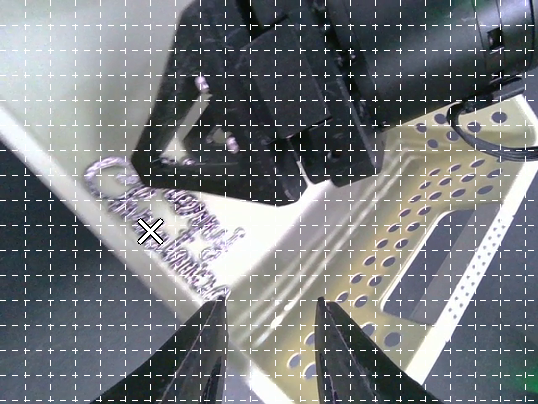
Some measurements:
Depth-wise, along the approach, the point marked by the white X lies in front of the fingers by 3 in.
